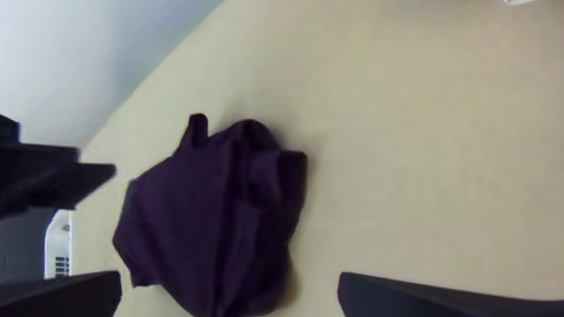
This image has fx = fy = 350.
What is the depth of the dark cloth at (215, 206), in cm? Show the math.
Physical size ≈ 21.2 cm
Edges: (185, 309), (240, 122)
Size in pixels = sqrt((240 - 185)^2 + (309 - 122)^2) = 195 px
Depth = focal length * physical size / size in pixels = 350 * 21.2 / 195 = 38.1 cm
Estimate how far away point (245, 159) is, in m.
0.344
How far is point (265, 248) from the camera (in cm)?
31.8
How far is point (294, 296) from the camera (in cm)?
31.8
